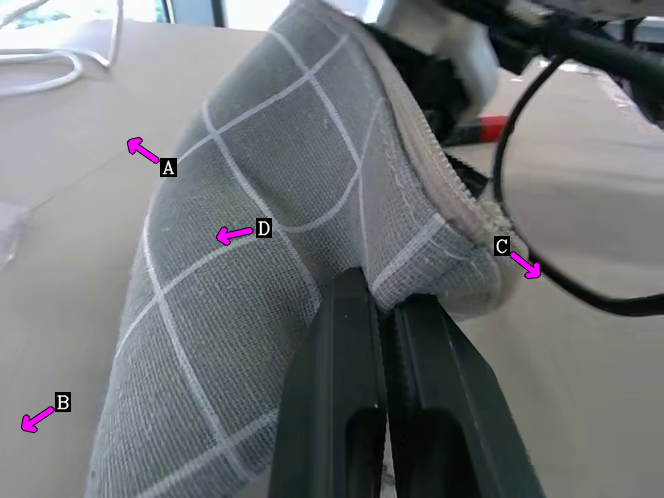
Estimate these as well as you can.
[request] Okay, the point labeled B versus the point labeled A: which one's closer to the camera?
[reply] The point labeled B.
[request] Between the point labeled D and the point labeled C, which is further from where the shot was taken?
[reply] The point labeled C.
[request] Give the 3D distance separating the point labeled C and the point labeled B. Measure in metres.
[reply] 0.192 meters.
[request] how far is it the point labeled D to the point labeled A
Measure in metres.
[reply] 0.228 meters.
